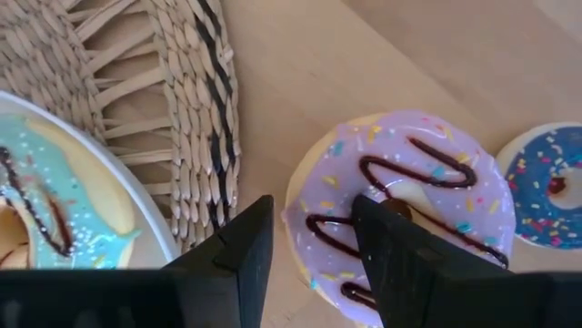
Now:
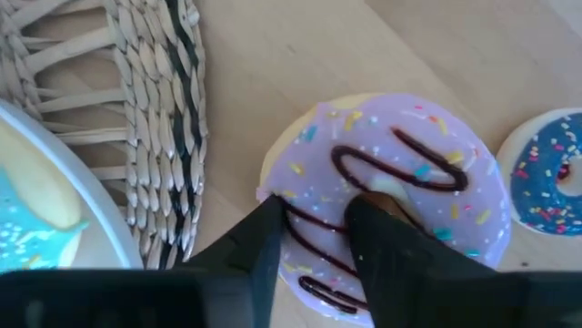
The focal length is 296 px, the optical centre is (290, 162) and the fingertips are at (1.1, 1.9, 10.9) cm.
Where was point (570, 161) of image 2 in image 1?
[561, 174]
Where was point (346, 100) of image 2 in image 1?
[364, 118]
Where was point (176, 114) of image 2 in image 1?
[214, 136]
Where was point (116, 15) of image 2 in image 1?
[166, 57]
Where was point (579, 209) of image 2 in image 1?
[574, 221]
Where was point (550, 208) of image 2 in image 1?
[541, 219]
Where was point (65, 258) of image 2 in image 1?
[123, 259]
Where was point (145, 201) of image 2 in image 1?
[186, 213]
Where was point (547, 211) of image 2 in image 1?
[539, 222]
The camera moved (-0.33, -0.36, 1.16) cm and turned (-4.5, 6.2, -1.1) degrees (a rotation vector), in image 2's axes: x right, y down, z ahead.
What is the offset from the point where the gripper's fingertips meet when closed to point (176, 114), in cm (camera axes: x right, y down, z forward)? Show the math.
Match in image 1: (214, 136)
Lens distortion: small
Without the rotation = (214, 136) rotated by (4.5, -6.2, 1.1) degrees = (178, 109)
Disparity in y = 109 - 114 = -5 px, too small to triangulate
Depth ~ 10.8 cm
Right of the camera = (x - centre x) * depth / focal length = (176 - 290) * 10.8 / 296 = -4.2 cm
Down from the camera = (y - centre y) * depth / focal length = (114 - 162) * 10.8 / 296 = -1.8 cm
Offset = (right, down, depth) - fingertips = (-4.2, -1.8, 10.8) - (1.1, 1.9, 10.9) = (-5.3, -3.7, -0.1) cm
If I closed now, would that point be between the fingertips? no
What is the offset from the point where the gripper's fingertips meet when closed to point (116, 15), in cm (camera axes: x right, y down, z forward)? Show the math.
Match in image 1: (166, 57)
Lens distortion: small
Without the rotation = (166, 57) rotated by (4.5, -6.2, 1.1) degrees = (124, 20)
Disparity in x = 124 - 116 = 8 px, too small to triangulate
Depth ~ 10.2 cm
Right of the camera = (x - centre x) * depth / focal length = (116 - 290) * 10.2 / 296 = -6.0 cm
Down from the camera = (y - centre y) * depth / focal length = (15 - 162) * 10.2 / 296 = -5.1 cm
Offset = (right, down, depth) - fingertips = (-6.0, -5.1, 10.2) - (1.1, 1.9, 10.9) = (-7.1, -7.0, -0.7) cm
If I closed now, would that point be between the fingertips? no
